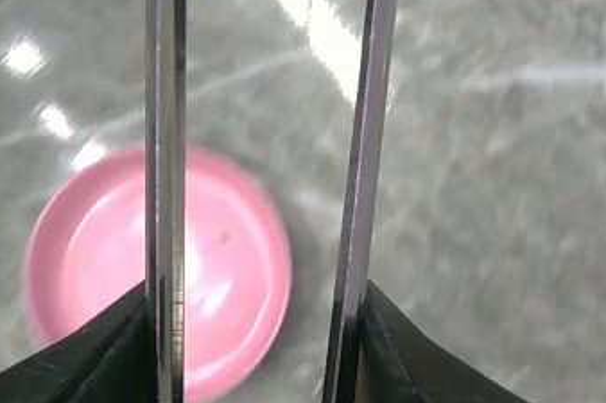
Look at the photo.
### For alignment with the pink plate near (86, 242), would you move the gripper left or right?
left

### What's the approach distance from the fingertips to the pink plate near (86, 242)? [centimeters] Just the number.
10.8

